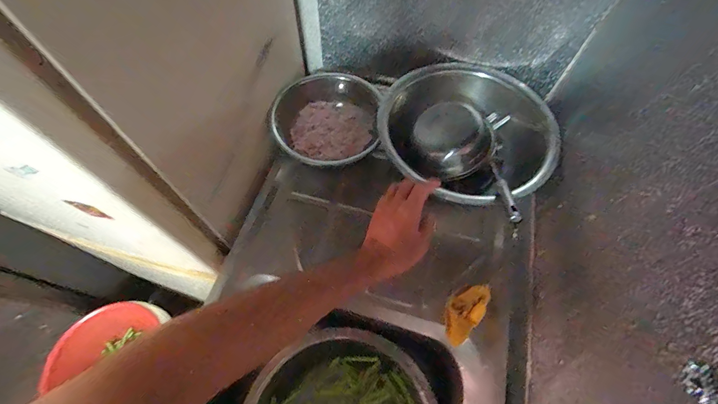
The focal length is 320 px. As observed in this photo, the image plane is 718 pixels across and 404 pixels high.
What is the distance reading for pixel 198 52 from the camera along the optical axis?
19.07 inches

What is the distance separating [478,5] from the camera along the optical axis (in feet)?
1.96

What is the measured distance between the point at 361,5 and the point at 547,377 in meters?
0.72

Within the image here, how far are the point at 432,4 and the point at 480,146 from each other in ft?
0.94

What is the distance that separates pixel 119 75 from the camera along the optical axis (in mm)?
413

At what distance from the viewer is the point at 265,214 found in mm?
617

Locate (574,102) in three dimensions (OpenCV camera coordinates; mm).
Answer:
(399, -183, 591)

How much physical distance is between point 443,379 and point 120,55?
685 millimetres

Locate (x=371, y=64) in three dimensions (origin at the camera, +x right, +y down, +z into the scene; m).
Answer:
(0.030, -0.321, 0.749)

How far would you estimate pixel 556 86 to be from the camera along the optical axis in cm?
67.5

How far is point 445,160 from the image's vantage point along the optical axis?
24.36 inches

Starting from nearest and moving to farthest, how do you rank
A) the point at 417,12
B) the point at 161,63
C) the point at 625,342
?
1. the point at 625,342
2. the point at 161,63
3. the point at 417,12

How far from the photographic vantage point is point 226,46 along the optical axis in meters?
0.51

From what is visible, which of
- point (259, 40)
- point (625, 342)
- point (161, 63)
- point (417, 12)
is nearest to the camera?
point (625, 342)

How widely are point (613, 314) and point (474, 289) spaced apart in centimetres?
19.3

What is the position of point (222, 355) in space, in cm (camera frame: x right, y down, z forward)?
(-23.2, 26.2, 54.4)

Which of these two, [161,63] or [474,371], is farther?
[474,371]

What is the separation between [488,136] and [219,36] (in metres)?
0.50

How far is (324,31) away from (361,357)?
69.3cm

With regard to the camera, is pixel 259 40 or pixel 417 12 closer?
pixel 259 40

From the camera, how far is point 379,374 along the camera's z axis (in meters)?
0.59

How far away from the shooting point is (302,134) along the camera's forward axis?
677 mm
